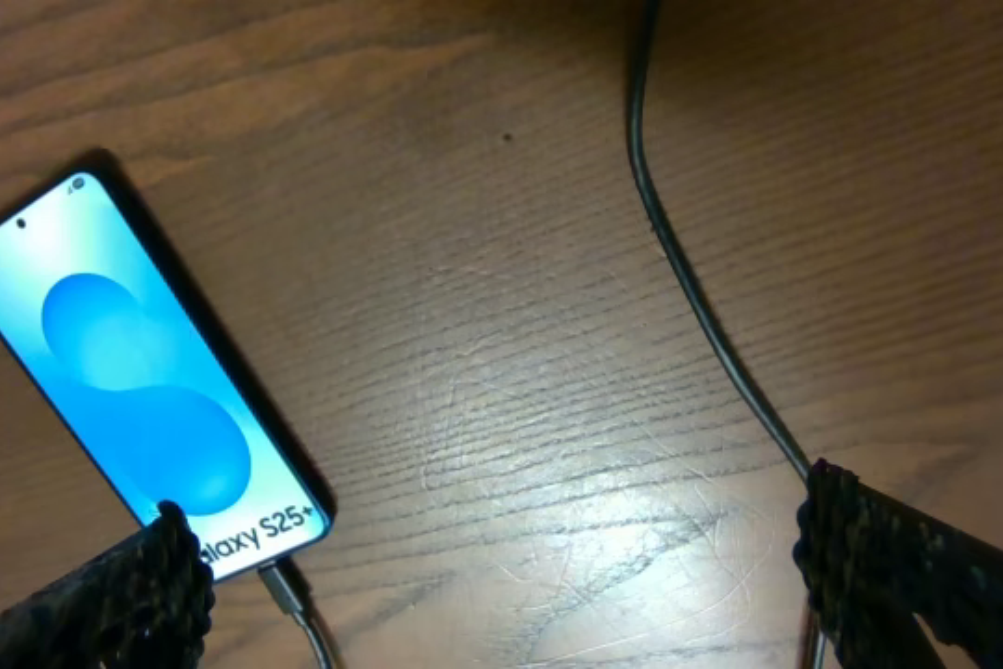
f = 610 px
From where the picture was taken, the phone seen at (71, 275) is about 8.2 inches away.
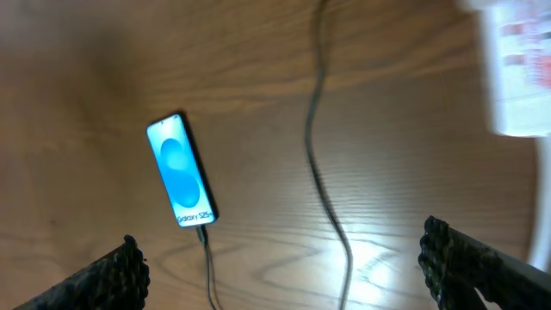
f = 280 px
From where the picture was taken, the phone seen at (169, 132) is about 15.1 inches away.
